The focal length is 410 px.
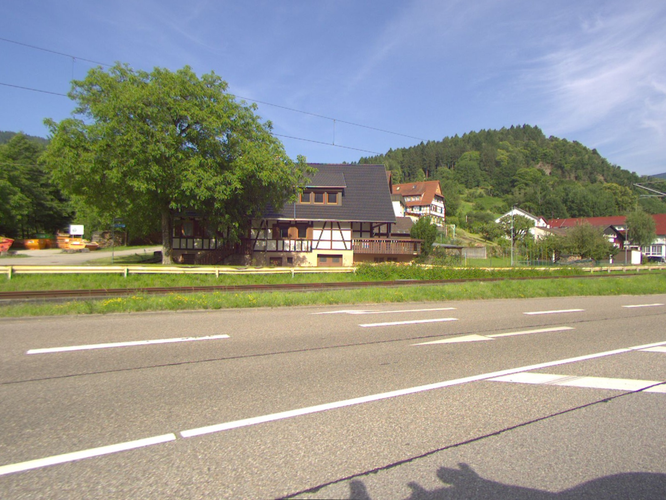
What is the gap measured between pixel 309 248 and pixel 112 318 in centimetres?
2573

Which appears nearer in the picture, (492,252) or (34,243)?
(34,243)

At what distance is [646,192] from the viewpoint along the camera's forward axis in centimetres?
3442

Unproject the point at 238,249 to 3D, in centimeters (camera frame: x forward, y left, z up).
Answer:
(3223, 750, 6)

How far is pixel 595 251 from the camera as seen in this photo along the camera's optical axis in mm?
61944

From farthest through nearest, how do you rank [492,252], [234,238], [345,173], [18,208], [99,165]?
[492,252] > [18,208] > [345,173] > [234,238] > [99,165]

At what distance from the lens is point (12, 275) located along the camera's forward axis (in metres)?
14.9

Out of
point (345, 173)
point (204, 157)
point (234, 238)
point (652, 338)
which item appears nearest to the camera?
point (652, 338)

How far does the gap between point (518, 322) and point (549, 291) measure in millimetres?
8750

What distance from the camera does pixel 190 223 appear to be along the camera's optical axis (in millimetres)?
33184

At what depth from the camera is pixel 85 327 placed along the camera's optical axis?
729cm

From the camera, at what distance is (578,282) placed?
753 inches

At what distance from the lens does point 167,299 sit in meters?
9.66

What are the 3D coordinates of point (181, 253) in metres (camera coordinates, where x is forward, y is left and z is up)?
(33.08, 12.42, -0.24)

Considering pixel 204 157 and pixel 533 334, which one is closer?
pixel 533 334

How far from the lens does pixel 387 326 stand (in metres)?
8.39

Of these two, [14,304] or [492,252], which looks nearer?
[14,304]

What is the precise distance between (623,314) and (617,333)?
379 cm

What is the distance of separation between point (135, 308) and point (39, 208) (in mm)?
67031

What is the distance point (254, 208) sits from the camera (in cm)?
2778

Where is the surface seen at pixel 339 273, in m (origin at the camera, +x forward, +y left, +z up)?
(22.42, -0.32, -1.25)

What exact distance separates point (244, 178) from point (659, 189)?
32.3 m

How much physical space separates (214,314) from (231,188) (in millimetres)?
20008
